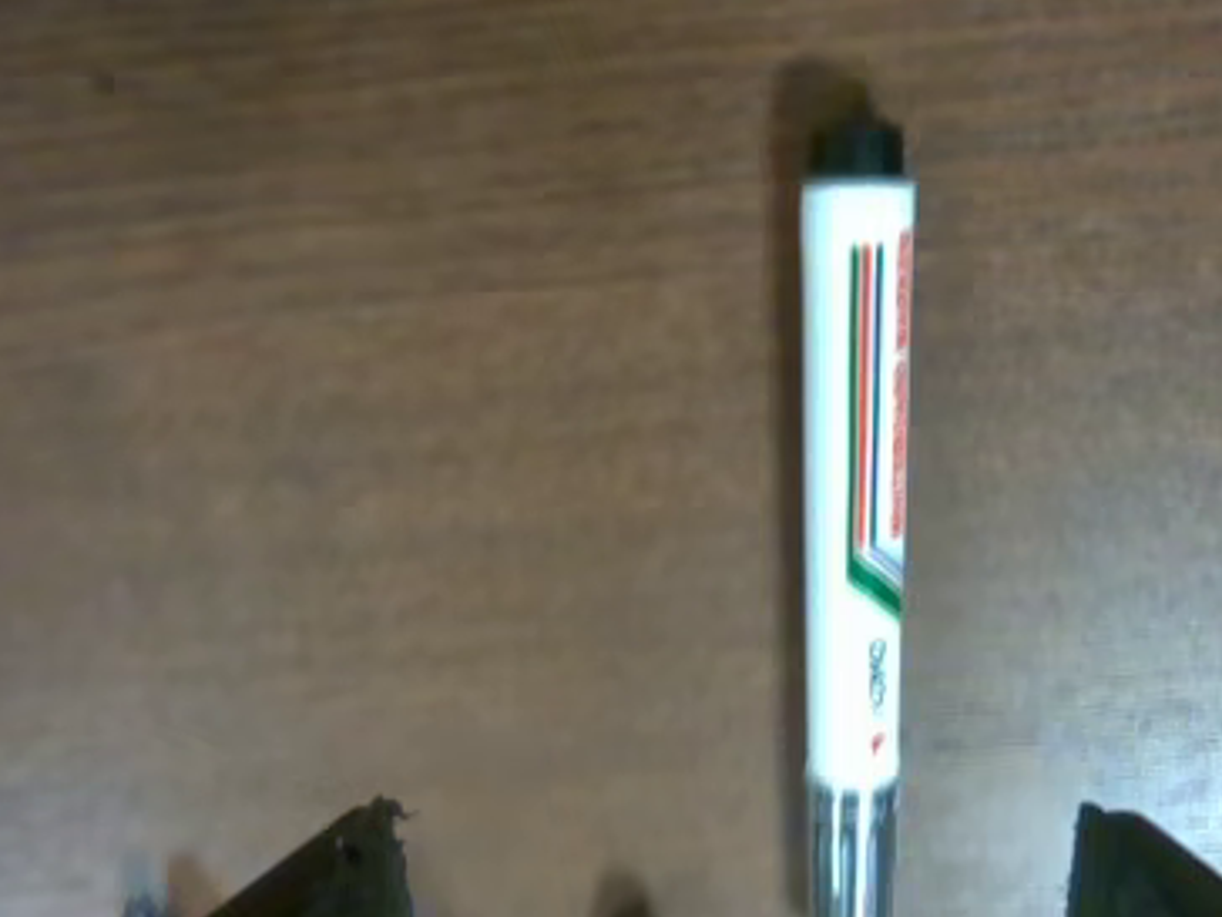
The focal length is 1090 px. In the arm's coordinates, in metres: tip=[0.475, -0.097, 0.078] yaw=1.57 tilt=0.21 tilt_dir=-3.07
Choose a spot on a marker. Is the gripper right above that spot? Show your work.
Marker: pixel (854, 535)
Spot straight below the gripper: (759, 561)
Offset right in the picture ≈ 0.014 m
Offset up in the picture ≈ 0.009 m
Picture right, in the arm's axes = (cos(yaw), sin(yaw)) = (cos(1.57), sin(1.57)) = (0.001, 1.000)
Picture up, in the arm's axes = (-sin(yaw), cos(yaw)) = (-1.000, 0.001)
Move = offset right · picture right + offset up · picture up = 0.014 · (0.001, 1.000) + 0.009 · (-1.000, 0.001) = (-0.009, 0.014) m
Goal = tip + move = (0.475, -0.097) + (-0.009, 0.014) = (0.466, -0.083) m
Length of the move = √((-0.009)² + 0.014²) = 0.017 m
Lined up (within 0.02 m)? 0.017 < 0.02, so yes
